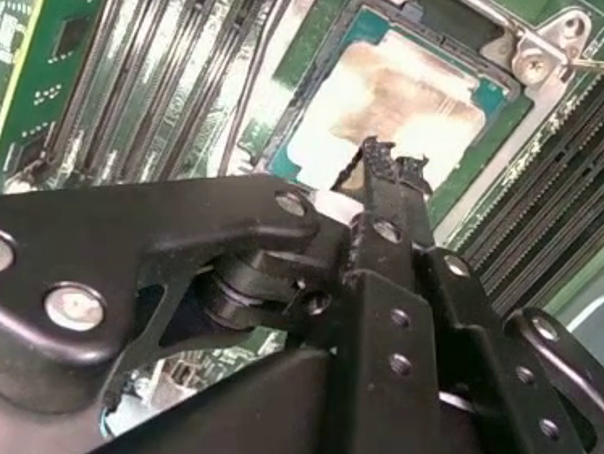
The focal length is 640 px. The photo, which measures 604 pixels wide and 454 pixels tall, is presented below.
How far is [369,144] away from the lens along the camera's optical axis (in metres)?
0.157

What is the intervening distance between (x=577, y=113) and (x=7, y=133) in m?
0.145

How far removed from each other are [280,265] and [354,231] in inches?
0.84

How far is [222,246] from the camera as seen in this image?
0.099 m

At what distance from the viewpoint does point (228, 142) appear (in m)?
0.180

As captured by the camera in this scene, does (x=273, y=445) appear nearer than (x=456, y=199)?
Yes

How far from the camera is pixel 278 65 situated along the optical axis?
0.167 meters

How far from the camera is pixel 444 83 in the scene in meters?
0.162

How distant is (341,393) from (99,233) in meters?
0.037

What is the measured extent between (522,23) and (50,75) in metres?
0.115

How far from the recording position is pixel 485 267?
20.1 cm

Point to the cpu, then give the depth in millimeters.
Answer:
(407, 102), 165 millimeters

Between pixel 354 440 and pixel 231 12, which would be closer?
pixel 354 440

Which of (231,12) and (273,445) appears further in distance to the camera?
(231,12)

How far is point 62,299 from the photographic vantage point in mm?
70

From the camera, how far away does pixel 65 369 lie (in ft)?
0.217

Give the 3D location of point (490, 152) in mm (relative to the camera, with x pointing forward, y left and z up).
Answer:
(180, -54, 21)

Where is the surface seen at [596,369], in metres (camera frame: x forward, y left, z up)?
(0.110, -0.052, -0.025)
